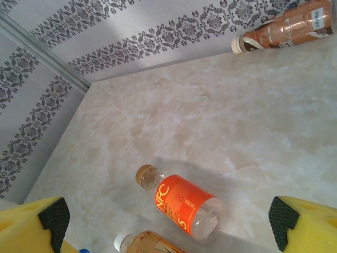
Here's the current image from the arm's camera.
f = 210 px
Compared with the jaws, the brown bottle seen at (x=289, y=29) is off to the right.
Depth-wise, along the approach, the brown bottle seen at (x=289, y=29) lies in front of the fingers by 29.5 cm.
